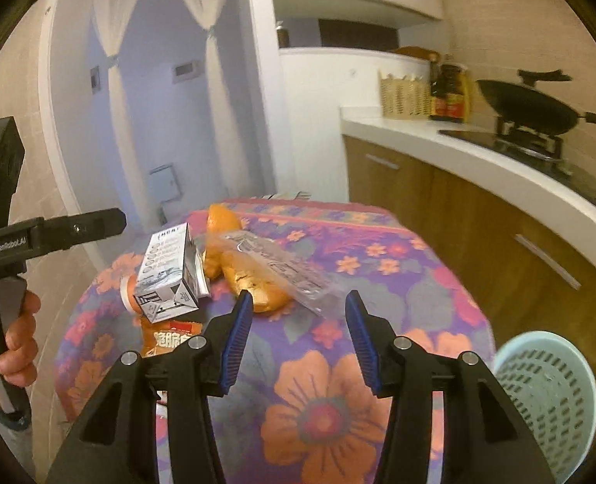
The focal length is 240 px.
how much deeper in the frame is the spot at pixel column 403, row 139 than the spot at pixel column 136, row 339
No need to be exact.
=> 9 in
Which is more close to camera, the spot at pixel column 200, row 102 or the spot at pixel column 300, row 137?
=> The spot at pixel column 300, row 137
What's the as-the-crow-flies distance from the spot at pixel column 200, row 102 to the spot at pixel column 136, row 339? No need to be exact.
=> 62 in
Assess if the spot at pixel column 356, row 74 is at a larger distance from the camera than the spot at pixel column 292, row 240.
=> Yes
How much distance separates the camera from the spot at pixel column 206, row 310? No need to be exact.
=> 10 in
